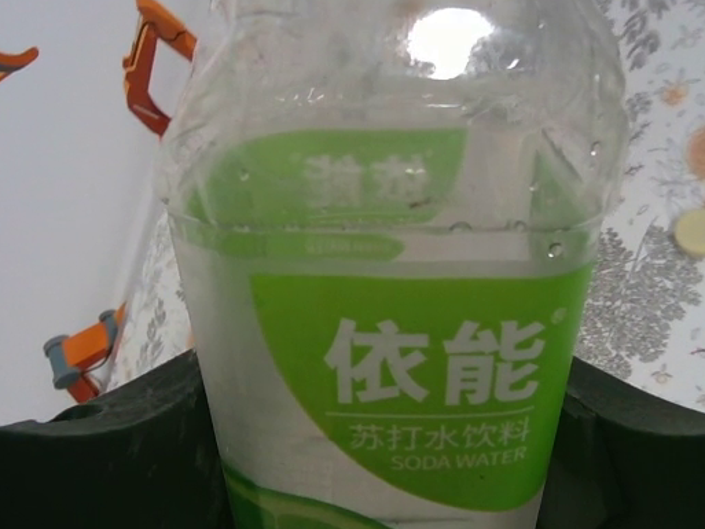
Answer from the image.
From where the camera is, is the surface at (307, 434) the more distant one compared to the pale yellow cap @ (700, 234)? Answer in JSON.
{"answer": false}

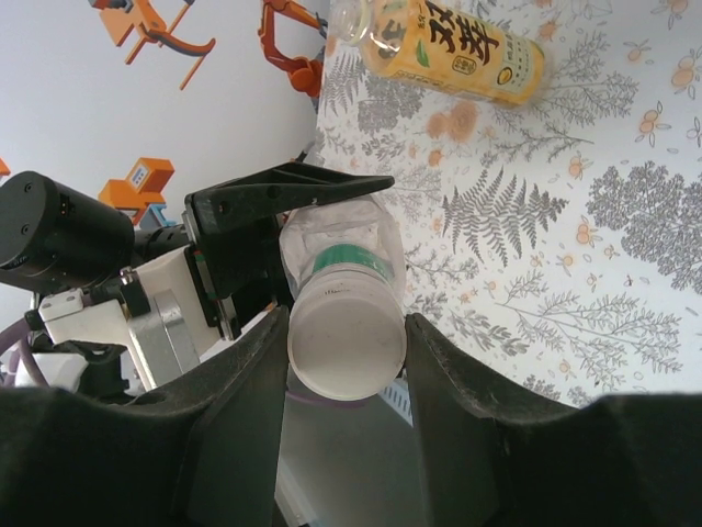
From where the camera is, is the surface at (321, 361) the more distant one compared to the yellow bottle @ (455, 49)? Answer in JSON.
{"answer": false}

